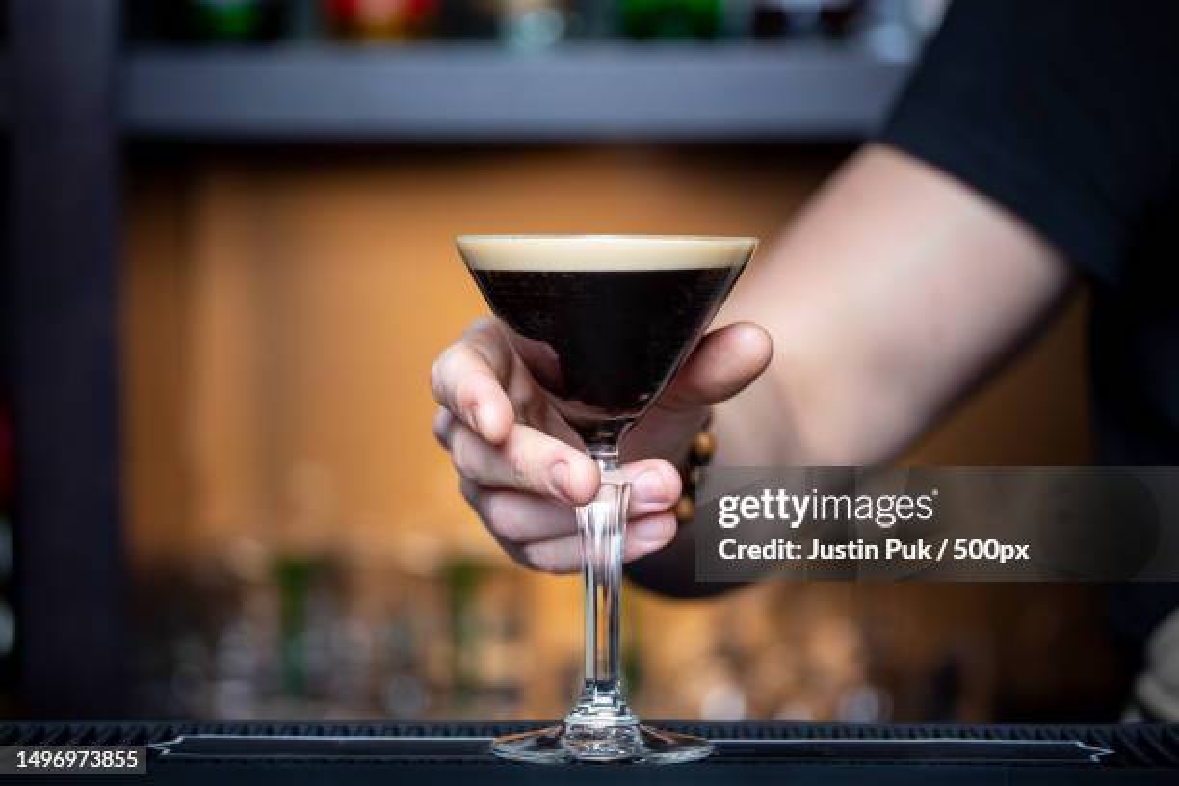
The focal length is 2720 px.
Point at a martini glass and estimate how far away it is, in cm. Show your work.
Location: (603, 390)
Endpoints: (600, 759), (603, 235)
Apparent size = √((603 - 600)² + (759 - 235)²) = 524 px
Real size ≈ 16.7 cm
Depth = focal length × real size / apparent size = 2720 × 16.7 / 524 = 86.7 cm
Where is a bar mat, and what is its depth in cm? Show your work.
Location: (729, 750)
Endpoints: (158, 750), (1106, 750)
Apparent size = 1106 - 158 = 948 px
Real size ≈ 29.3 cm
Depth = focal length × real size / apparent size = 2720 × 29.3 / 948 = 84.1 cm
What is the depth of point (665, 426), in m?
0.993
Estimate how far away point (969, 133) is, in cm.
120.7
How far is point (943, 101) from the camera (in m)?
1.218
